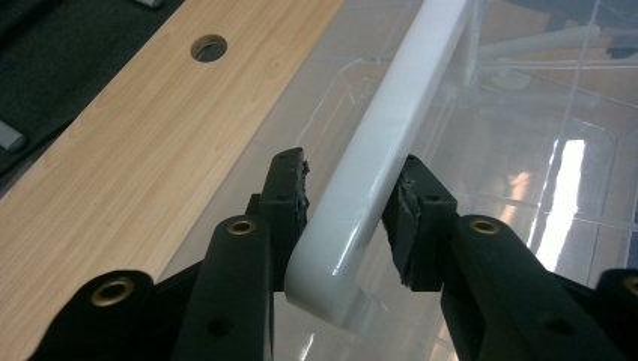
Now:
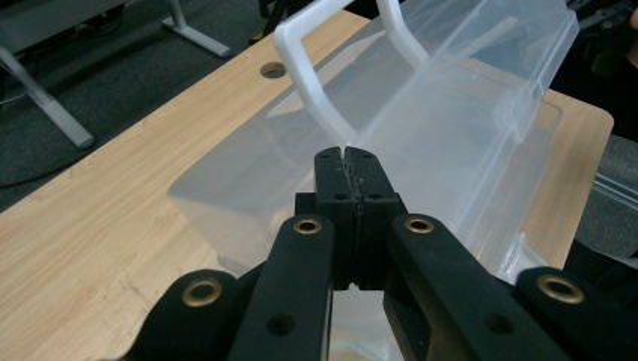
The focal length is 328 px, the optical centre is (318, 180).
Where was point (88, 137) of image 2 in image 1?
[16, 136]
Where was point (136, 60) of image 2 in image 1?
[48, 27]
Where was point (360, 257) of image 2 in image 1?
moved
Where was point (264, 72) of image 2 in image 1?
[196, 52]
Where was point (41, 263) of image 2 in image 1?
out of view
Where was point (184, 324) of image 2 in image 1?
on the gripper
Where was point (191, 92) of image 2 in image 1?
[103, 100]
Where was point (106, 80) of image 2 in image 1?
[17, 58]
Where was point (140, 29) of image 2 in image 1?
out of view
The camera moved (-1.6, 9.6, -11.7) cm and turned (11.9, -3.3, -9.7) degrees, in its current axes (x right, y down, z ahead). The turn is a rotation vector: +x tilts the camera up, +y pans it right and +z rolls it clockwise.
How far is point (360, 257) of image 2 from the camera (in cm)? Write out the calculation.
Same point in image 1: it moved, so can't triangulate
Estimated depth ≈ 8.9 cm
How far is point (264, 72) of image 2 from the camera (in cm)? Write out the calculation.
Same point in image 1: (196, 52)
Lens distortion: small
Without the rotation = (196, 52) rotated by (-11.9, 3.3, 9.7) degrees = (240, 111)
Shift in y = 111 − 72 = 39 px
Pixels from centre = 111 − 180 = -69 px
Depth = (focal length × move down − pixels from centre × move ahead) ÷ shift = (328 × 9.6 − (-69) × (-11.7)) ÷ 39 = (3148.8 − 807.3) ÷ 39 = 2341.5 ÷ 39 = 60.0 cm
